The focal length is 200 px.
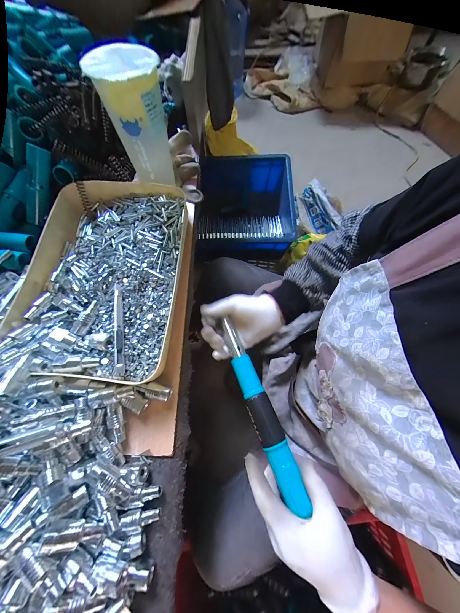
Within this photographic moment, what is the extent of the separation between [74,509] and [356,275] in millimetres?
405

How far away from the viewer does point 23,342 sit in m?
0.278

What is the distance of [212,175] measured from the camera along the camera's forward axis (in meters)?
0.731

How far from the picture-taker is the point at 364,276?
0.751 ft

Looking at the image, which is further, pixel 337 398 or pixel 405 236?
pixel 337 398

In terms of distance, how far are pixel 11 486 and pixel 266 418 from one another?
0.284 meters

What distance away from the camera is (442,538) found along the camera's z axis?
0.150 m

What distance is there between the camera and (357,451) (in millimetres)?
211

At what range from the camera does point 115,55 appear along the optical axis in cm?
24.7

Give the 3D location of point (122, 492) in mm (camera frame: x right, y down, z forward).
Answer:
(-123, 213, 232)

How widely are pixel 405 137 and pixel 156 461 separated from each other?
6.972 feet

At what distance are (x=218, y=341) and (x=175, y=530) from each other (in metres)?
0.234

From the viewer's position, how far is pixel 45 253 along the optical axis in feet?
1.056

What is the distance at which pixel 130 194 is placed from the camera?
0.372m

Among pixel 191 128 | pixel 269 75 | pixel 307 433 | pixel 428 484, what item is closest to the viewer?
pixel 428 484

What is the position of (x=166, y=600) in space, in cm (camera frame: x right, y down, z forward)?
(-7.1, 32.7, 22.6)

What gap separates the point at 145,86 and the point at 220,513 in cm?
64.7

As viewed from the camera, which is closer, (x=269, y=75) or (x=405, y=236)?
(x=405, y=236)

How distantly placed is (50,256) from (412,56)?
1.807 metres

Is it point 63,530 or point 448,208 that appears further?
point 63,530

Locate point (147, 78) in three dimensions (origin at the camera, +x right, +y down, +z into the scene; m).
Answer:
(-0.095, -0.265, 0.236)

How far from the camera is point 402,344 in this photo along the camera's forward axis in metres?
0.181

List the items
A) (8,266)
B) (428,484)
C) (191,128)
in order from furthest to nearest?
(191,128)
(8,266)
(428,484)
